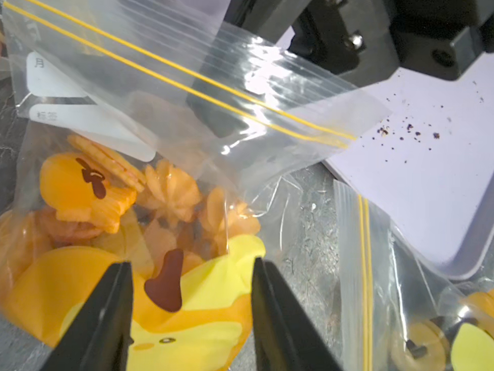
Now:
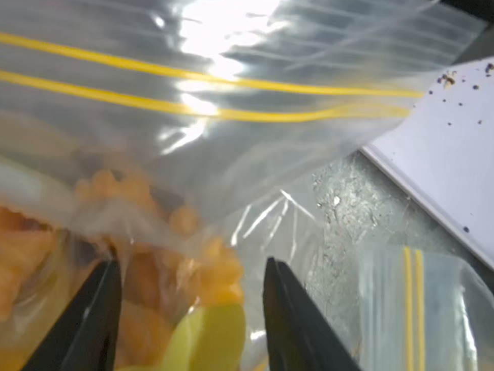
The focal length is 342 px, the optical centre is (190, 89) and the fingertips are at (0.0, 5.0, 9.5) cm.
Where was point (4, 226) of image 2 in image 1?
[118, 172]
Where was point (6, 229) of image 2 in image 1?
[119, 174]
